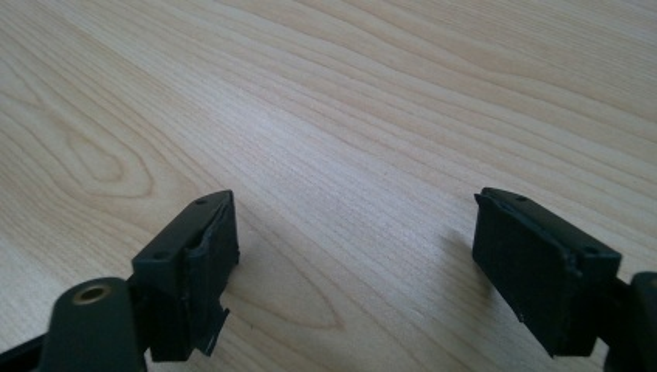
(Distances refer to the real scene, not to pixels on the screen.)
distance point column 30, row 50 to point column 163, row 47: 6.0 cm
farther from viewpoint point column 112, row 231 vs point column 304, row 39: point column 304, row 39
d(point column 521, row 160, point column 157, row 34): 16.7 cm
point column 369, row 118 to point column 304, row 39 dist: 5.4 cm
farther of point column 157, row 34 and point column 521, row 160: point column 157, row 34
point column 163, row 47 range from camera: 15.3 cm
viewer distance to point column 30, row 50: 15.1 cm
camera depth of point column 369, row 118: 13.3 cm
